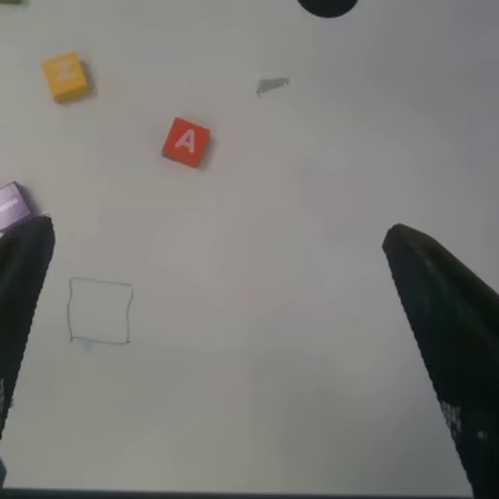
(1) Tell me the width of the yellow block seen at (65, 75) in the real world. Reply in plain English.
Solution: The yellow block seen at (65, 75) has a width of 2.8 centimetres.
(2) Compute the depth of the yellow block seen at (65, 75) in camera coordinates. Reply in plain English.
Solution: The yellow block seen at (65, 75) sits 35.5 centimetres from the camera.
